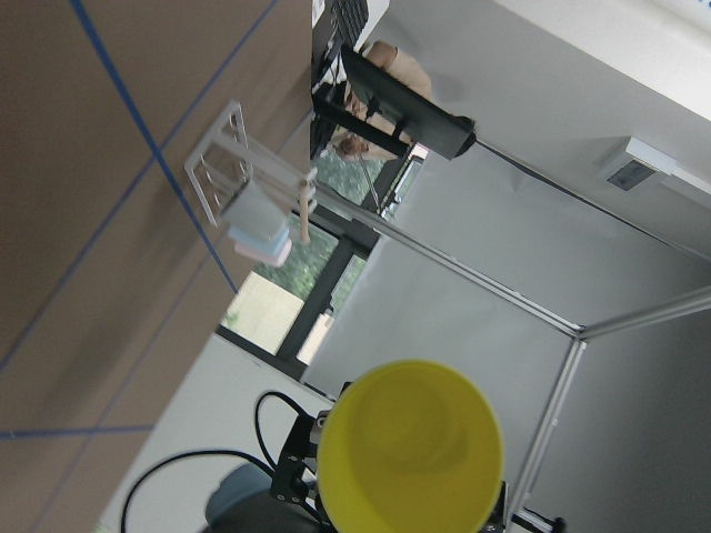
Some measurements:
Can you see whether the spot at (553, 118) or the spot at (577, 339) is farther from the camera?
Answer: spot at (553, 118)
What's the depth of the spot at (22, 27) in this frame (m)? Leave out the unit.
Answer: 0.396
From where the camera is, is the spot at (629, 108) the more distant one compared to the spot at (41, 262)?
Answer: yes
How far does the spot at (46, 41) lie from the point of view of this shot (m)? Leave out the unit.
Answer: 0.423
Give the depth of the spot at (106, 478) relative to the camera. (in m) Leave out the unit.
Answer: 1.151
